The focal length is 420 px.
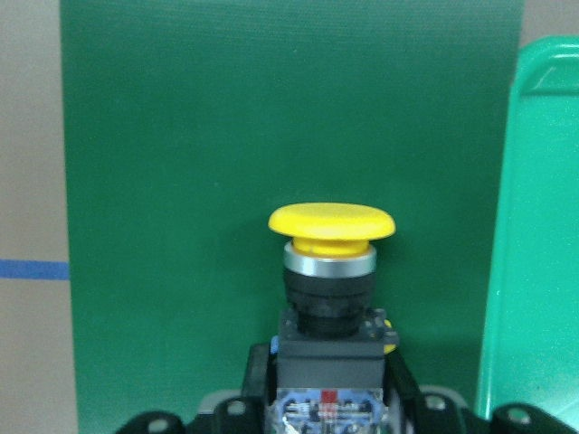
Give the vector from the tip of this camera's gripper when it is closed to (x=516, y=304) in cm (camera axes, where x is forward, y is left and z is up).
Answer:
(6.8, -11.0, 1.0)

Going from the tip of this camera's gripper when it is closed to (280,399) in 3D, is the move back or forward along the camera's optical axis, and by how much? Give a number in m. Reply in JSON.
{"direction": "back", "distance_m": 0.026}

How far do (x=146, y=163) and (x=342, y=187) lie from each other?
0.068m

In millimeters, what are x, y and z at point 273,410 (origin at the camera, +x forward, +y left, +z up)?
(135, 6, -62)

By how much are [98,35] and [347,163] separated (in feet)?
0.306

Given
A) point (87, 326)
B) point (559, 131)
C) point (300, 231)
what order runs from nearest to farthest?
point (300, 231)
point (87, 326)
point (559, 131)

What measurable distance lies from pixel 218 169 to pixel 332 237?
47mm

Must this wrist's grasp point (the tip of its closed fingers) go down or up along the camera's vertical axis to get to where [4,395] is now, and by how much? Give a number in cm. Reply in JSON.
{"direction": "down", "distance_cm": 4.0}

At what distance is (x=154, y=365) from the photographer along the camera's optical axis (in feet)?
0.511

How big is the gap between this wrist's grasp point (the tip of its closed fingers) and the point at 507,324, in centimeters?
12.7

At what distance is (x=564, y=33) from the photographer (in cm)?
20.9

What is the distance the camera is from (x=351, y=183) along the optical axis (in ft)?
0.475

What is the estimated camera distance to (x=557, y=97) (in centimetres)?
21.1

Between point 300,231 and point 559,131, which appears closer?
point 300,231

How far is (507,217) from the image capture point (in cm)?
21.9

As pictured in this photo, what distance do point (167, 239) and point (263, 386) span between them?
6.0cm

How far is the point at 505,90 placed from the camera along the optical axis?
14.3cm

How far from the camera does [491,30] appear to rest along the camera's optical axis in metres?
0.140

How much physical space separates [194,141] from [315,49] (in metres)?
0.052

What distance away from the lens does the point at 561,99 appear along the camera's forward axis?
0.211 m

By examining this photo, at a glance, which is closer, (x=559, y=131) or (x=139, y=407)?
(x=139, y=407)

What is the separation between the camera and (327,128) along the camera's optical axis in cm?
14.3

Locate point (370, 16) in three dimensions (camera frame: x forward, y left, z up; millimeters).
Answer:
(140, -26, 67)

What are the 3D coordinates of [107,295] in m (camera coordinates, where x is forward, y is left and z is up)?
(0.150, 0.066, -0.028)

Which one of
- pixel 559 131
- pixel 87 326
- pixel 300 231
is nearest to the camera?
pixel 300 231

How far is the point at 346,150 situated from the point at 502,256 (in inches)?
5.04

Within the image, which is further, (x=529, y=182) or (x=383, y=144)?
(x=529, y=182)
